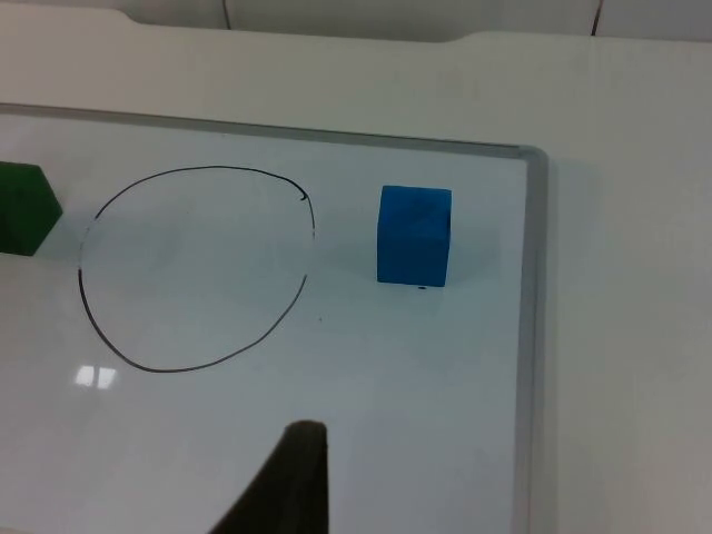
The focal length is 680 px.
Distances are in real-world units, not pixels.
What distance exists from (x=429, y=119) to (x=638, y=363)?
0.292 meters

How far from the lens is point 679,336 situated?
0.448 meters

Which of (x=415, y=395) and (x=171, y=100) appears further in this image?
(x=171, y=100)

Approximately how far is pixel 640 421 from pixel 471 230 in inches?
7.16

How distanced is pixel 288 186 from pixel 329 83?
6.16 inches

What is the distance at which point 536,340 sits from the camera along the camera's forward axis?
44.7 cm

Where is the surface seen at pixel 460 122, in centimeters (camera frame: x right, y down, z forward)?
(9.4, -14.7, 61.0)

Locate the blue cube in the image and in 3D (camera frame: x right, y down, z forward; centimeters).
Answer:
(413,235), at (3.8, -3.4, 44.4)

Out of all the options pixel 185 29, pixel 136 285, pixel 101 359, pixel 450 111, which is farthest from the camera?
pixel 185 29

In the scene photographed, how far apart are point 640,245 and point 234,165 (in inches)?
12.97

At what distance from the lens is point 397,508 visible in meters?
0.377

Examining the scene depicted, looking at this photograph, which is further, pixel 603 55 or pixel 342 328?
pixel 603 55

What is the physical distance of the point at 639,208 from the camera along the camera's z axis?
0.528 meters

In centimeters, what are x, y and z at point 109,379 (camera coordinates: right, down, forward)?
(-15.9, 6.1, 44.2)

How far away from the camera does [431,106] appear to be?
0.628 metres

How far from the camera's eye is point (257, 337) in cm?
45.7

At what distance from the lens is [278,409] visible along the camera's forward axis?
0.420 meters

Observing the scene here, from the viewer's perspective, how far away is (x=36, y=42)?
733 millimetres
